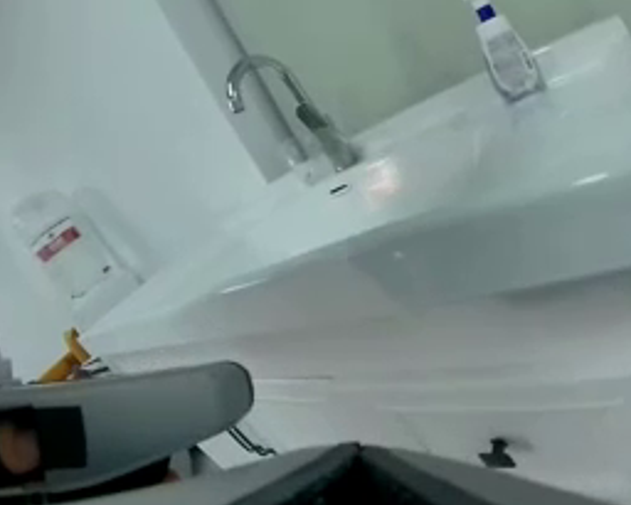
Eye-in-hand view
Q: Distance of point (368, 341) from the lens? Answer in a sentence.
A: Point (368, 341) appears at a camera distance of 30 centimeters.
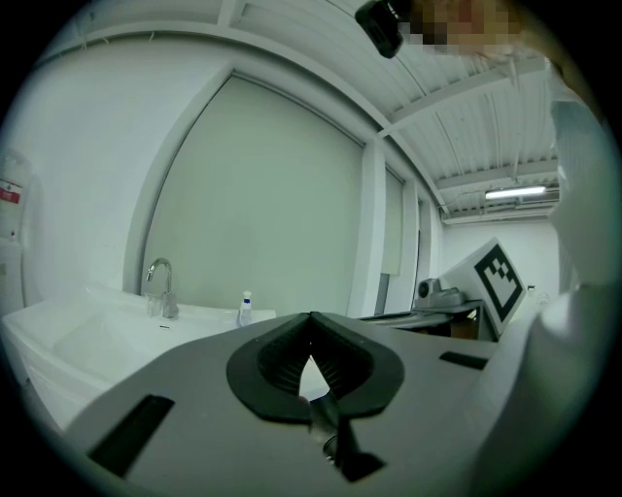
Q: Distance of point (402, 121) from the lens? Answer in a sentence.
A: Point (402, 121) appears at a camera distance of 106 centimeters.
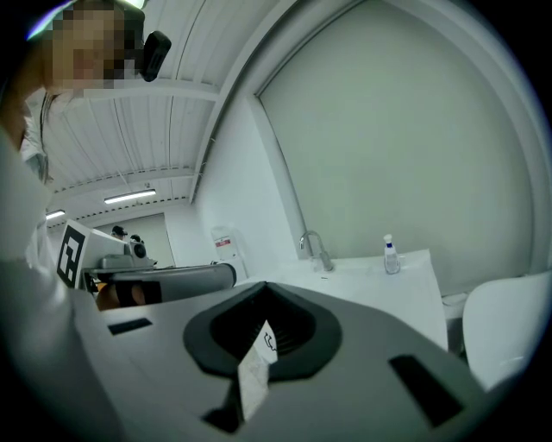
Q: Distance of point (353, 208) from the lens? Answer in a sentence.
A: Point (353, 208) appears at a camera distance of 70 centimeters.
